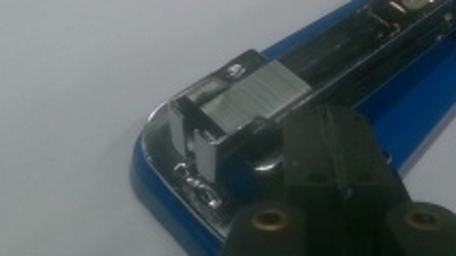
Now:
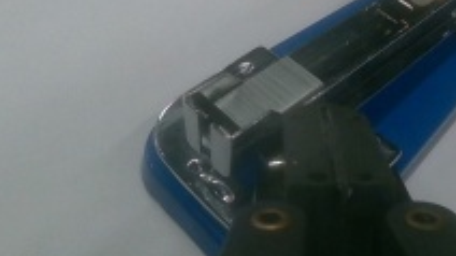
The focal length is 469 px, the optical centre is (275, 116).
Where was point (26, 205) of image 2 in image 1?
[14, 207]
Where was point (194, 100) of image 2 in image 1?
[179, 104]
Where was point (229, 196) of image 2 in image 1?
[215, 201]
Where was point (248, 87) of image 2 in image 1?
[235, 91]
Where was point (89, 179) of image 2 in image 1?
[77, 182]
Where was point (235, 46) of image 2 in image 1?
[228, 47]
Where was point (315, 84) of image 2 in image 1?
[303, 89]
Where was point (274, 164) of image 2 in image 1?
[262, 169]
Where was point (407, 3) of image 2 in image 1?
[400, 6]
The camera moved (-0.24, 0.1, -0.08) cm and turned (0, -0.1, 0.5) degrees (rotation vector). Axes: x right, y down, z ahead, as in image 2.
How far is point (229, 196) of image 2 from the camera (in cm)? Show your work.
Match in image 1: (215, 201)
Lens distortion: small
With the camera's turn undone = (215, 201) rotated by (0, 0.1, -0.5) degrees = (217, 201)
Disparity in x = 217 − 229 = -12 px
Pixels from centre = 217 − 275 = -58 px
Depth = (focal length × move right − pixels from centre × move ahead) / disparity = (469 × (-0.24) − (-58) × (-0.08)) / (-12) = (-112.56 − 4.64) / (-12) = -117.2 / (-12) = 9.8 cm
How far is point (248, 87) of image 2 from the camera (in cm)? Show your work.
Match in image 1: (235, 91)
Lens distortion: small
With the camera's turn undone = (235, 91) rotated by (0, 0.1, -0.5) degrees = (236, 91)
Disparity in x = 236 − 248 = -12 px
Pixels from centre = 236 − 275 = -39 px
Depth = (focal length × move right − pixels from centre × move ahead) / disparity = (469 × (-0.24) − (-39) × (-0.08)) / (-12) = (-112.56 − 3.12) / (-12) = -115.68 / (-12) = 9.6 cm
